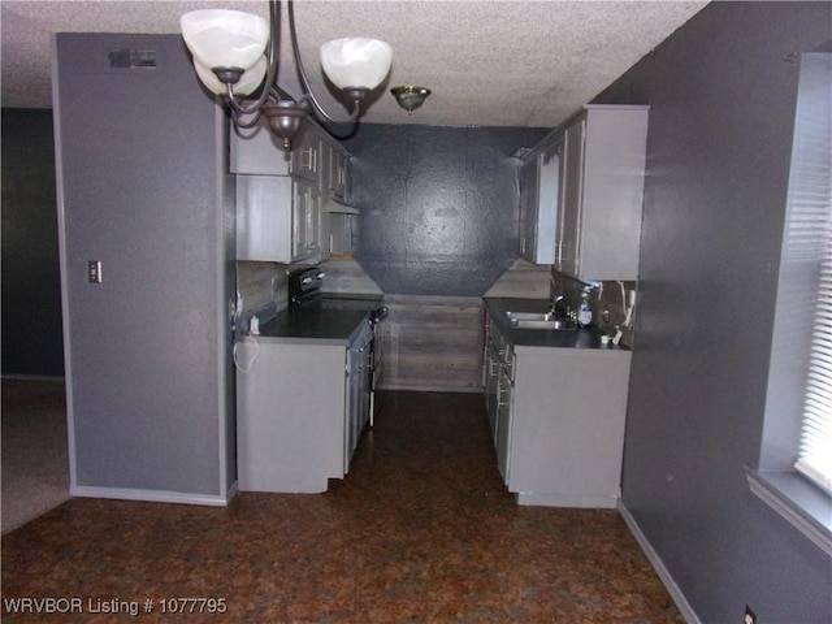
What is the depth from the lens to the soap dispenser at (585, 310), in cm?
414.6
